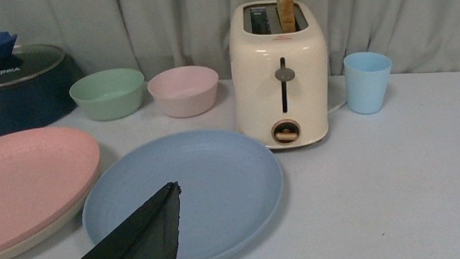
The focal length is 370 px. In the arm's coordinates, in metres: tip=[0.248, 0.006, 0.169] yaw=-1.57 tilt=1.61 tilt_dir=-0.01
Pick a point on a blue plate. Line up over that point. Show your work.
Blue plate: pixel (227, 175)
Going straight down, the gripper lands: below the image
Error right in the image ≈ -0.094 m
Error up in the image ≈ 0.312 m
Image right, in the arm's axes = (cos(yaw), sin(yaw)) = (cos(-1.57), sin(-1.57)) = (0.001, -1.000)
Image up, in the arm's axes = (-sin(yaw), cos(yaw)) = (1.000, 0.001)
Move = error right × image right + error up × image up = -0.094 × (0.001, -1.000) + 0.312 × (1.000, 0.001) = (0.312, 0.094) m
Target = tip + move = (0.248, 0.006) + (0.312, 0.094) = (0.560, 0.100) m
Distance to move = √(0.312² + 0.094²) = 0.326 m
Lined up before the move (within 0.02 m)? 0.326 ≥ 0.02, so no
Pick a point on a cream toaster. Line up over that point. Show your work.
Cream toaster: pixel (279, 67)
Going straight down, the gripper lands: below the image
Error right in the image ≈ -0.020 m
Error up in the image ≈ 0.353 m
Image right, in the arm's axes = (cos(yaw), sin(yaw)) = (cos(-1.57), sin(-1.57)) = (0.001, -1.000)
Image up, in the arm's axes = (-sin(yaw), cos(yaw)) = (1.000, 0.001)
Move = error right × image right + error up × image up = -0.020 × (0.001, -1.000) + 0.353 × (1.000, 0.001) = (0.353, 0.020) m
Target = tip + move = (0.248, 0.006) + (0.353, 0.020) = (0.601, 0.026) m
Distance to move = √(0.353² + 0.020²) = 0.354 m
Lined up before the move (within 0.02 m)? 0.354 ≥ 0.02, so no
